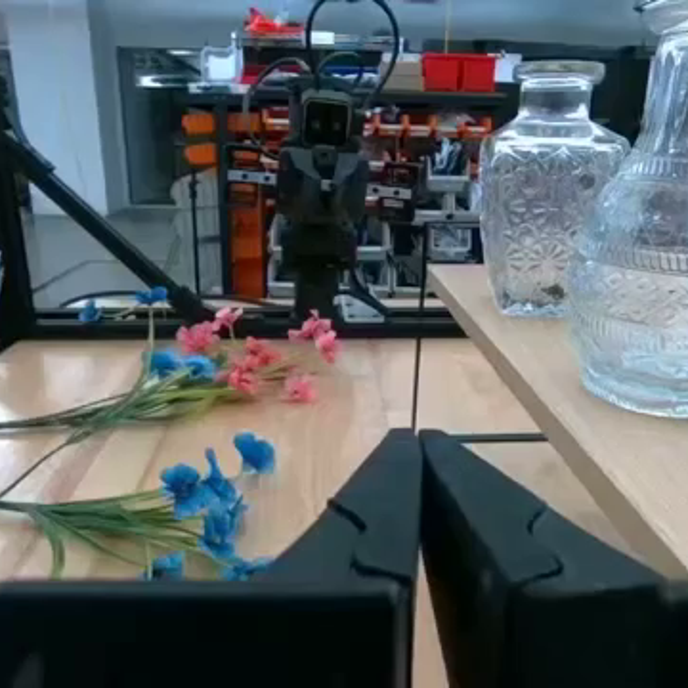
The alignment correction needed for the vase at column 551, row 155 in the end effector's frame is 9 cm to the right and 4 cm up.
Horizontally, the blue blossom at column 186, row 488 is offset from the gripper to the left.
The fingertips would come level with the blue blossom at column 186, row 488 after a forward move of 22 cm.
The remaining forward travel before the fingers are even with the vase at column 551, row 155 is 22 cm.
